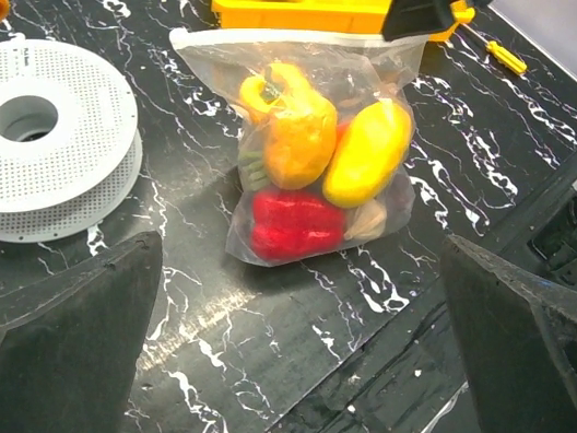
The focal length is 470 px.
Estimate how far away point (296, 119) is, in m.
0.401
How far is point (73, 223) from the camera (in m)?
0.461
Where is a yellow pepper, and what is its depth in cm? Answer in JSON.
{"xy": [290, 109], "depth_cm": 40.3}
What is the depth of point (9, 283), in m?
0.425
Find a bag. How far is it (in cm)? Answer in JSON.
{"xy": [313, 84], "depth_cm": 43.1}
